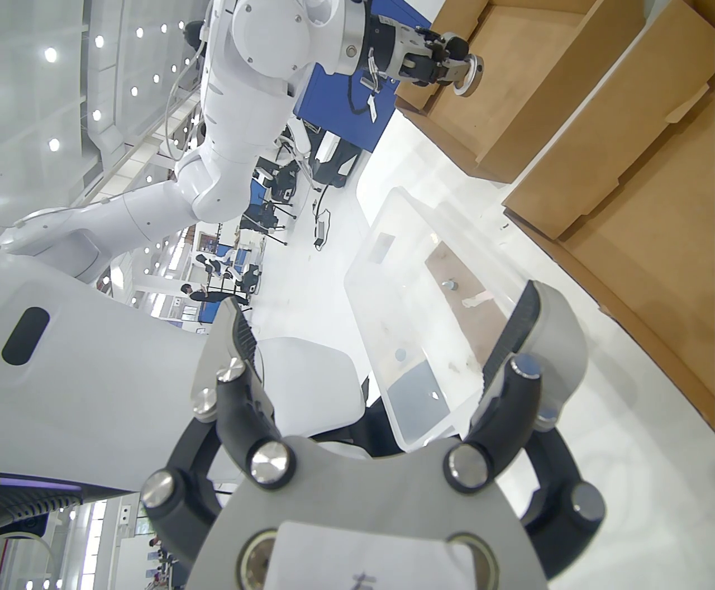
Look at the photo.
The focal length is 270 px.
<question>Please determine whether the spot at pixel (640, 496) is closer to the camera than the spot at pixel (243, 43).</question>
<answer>yes</answer>
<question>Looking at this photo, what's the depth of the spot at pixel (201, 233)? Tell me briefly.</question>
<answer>Around 456.3 cm.</answer>
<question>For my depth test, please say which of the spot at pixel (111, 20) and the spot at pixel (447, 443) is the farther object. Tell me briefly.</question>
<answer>The spot at pixel (111, 20) sits farther back.</answer>
